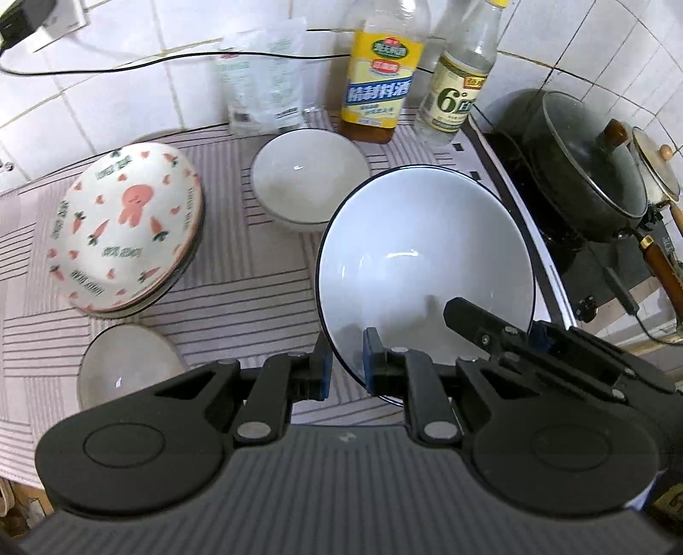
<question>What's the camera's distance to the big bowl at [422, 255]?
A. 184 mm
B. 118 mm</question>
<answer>A. 184 mm</answer>
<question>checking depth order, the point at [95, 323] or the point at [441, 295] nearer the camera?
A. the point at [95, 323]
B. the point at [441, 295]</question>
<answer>B. the point at [441, 295]</answer>
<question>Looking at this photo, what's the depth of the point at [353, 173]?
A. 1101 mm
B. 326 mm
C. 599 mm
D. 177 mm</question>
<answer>B. 326 mm</answer>
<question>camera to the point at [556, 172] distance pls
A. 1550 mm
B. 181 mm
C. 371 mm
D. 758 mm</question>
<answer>C. 371 mm</answer>
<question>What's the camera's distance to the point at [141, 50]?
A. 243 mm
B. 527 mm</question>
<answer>A. 243 mm</answer>
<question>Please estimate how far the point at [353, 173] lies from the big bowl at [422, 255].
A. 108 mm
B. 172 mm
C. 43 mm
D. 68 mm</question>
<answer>B. 172 mm</answer>
